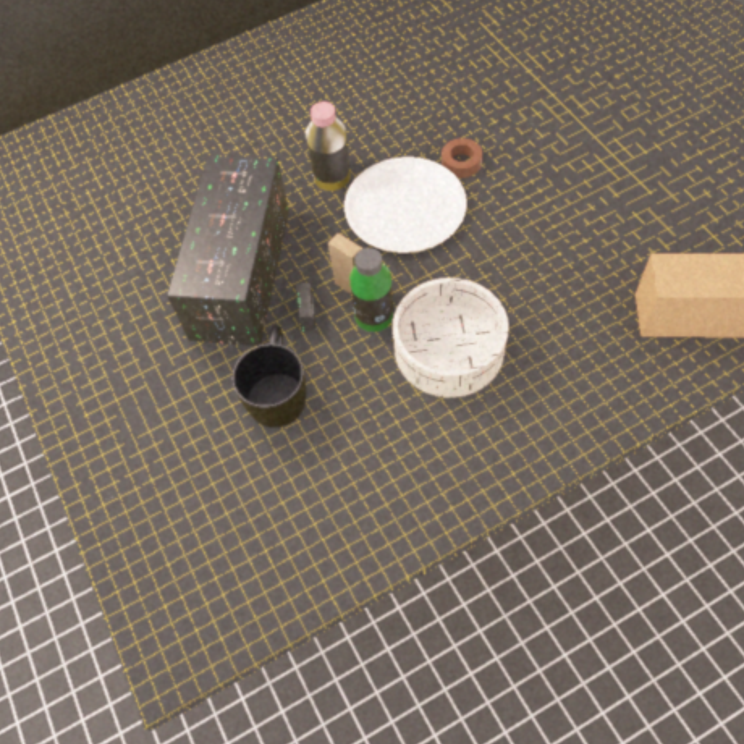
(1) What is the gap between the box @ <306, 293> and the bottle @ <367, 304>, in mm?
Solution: 50 millimeters
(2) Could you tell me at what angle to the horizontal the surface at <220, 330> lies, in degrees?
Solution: 90 degrees
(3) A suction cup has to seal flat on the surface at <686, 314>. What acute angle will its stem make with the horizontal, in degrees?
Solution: 0 degrees
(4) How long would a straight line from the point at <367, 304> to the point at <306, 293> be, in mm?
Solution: 90 millimeters
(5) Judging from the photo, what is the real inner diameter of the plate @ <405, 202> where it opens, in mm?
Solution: 151 millimeters
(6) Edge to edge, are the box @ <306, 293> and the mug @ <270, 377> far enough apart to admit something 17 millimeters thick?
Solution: yes
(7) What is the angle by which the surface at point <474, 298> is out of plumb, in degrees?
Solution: 1 degree
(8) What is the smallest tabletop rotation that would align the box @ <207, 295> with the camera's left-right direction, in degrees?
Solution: 83 degrees
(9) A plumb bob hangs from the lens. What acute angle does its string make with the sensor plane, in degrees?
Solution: 61 degrees
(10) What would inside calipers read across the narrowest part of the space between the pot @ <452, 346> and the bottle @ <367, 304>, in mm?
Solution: 14 millimeters
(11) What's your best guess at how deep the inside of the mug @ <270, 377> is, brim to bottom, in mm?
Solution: 63 millimeters
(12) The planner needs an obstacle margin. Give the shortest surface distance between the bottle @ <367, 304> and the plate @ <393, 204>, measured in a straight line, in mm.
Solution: 68 millimeters
